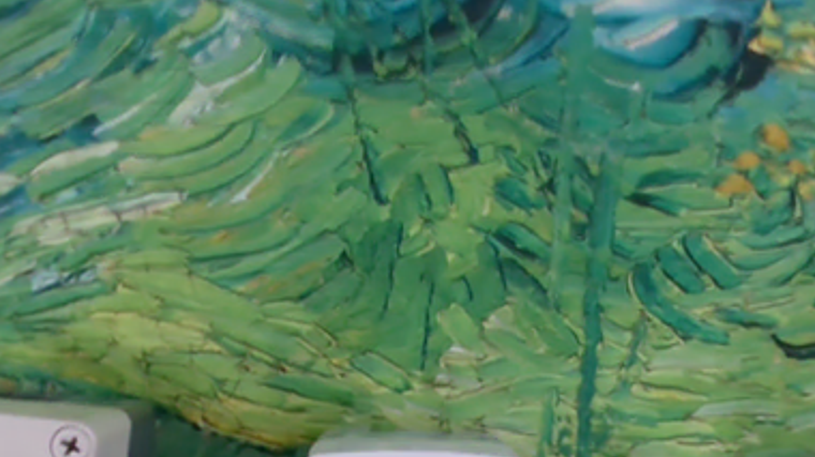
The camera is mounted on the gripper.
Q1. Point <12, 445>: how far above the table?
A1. Approx. 8.1 cm.

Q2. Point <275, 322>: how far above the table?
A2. Approx. 0.0 cm.

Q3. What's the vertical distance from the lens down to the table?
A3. Approx. 36.6 cm.

